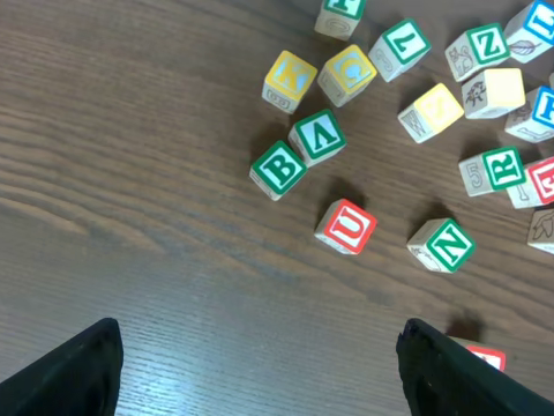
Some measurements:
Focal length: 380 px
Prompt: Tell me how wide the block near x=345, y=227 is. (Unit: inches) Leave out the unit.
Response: 1.3

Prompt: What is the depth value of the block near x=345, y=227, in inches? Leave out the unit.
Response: 10.5

